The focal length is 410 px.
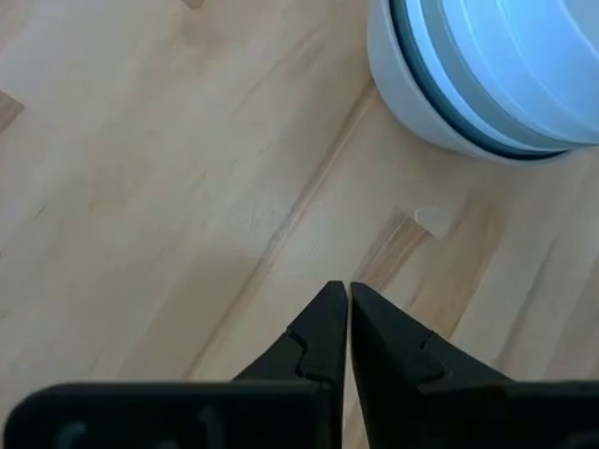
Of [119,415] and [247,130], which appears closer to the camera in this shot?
[119,415]

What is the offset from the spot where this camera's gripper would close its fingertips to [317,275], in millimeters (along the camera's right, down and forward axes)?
(-2, 11, 137)

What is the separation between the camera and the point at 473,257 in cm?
28.3

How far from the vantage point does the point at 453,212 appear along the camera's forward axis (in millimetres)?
279

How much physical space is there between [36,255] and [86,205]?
1.31 inches

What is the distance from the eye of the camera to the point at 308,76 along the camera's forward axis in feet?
0.828

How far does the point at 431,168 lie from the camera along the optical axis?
0.906 feet

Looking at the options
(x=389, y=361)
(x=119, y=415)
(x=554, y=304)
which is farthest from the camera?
(x=554, y=304)

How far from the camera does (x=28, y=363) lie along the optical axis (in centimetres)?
19.7

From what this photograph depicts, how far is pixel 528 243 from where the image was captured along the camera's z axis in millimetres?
300

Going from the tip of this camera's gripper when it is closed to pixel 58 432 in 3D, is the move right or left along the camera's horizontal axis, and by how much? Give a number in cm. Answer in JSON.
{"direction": "left", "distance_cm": 3.5}

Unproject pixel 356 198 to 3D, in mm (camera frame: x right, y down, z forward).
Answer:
(36, -16, 257)

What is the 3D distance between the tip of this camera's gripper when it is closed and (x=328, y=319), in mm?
31

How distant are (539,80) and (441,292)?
0.163 meters

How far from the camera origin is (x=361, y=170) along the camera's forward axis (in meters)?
0.259

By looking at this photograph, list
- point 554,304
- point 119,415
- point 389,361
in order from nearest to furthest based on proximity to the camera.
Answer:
point 119,415 → point 389,361 → point 554,304

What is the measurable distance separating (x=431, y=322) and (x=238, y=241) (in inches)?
5.52

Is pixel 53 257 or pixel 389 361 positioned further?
pixel 53 257

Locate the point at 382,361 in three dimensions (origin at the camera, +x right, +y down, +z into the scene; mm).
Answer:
(15, 24, 70)

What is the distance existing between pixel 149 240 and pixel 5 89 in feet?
0.329

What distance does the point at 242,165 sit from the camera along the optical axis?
23.6 centimetres

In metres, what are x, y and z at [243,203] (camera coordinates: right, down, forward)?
(-0.032, -0.012, 0.235)

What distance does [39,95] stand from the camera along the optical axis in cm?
20.6

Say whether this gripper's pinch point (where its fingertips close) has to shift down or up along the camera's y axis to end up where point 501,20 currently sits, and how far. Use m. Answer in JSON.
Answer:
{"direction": "up", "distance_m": 0.092}

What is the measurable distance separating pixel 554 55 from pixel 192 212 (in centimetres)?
17.9

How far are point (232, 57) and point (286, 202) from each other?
91mm

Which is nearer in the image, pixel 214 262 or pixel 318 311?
pixel 318 311
